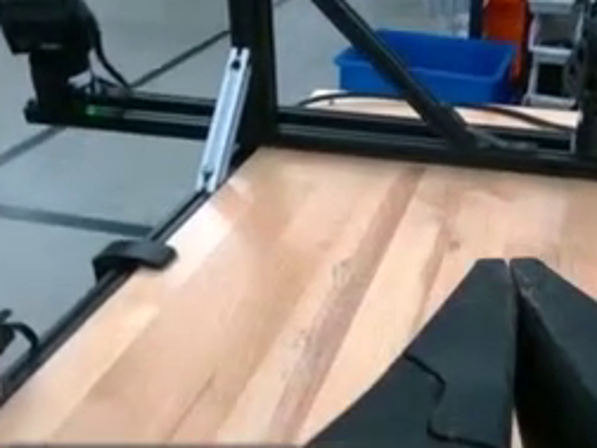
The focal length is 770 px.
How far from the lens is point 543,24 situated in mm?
2220

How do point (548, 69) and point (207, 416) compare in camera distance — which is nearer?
point (207, 416)

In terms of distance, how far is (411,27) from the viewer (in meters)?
3.617

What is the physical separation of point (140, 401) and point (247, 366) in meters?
0.068

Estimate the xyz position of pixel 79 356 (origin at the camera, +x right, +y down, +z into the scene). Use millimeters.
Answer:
(-141, 86, 547)

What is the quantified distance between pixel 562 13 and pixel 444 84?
419 millimetres

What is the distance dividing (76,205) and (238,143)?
1.881 m

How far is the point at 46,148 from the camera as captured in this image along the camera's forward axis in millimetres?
2997

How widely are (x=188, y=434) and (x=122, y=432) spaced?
3.9cm

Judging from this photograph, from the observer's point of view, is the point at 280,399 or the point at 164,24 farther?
the point at 164,24

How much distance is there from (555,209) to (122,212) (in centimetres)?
199.7

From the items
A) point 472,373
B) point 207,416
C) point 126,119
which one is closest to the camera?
point 472,373

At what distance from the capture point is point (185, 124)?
2.822ft

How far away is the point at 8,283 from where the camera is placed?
220.4 centimetres

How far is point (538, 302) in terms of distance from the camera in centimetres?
8.5

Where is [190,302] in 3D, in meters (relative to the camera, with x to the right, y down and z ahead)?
(-0.076, 0.056, 0.591)

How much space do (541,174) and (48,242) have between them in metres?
1.902

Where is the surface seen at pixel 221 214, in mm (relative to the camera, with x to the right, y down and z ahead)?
(-65, -10, 705)

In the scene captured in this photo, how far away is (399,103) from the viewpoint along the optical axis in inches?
35.24

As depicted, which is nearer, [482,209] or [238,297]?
[238,297]

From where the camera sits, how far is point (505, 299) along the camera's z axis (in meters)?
0.086

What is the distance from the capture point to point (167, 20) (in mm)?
4256

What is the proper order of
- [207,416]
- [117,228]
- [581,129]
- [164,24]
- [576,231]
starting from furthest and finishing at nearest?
[164,24] > [117,228] > [581,129] > [576,231] > [207,416]
